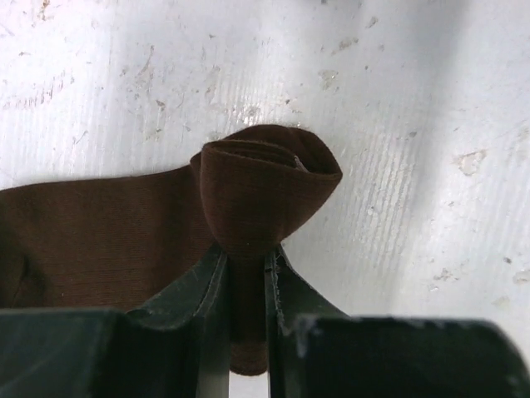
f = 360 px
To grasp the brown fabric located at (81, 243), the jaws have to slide left.
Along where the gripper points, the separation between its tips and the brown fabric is 1.2 centimeters.
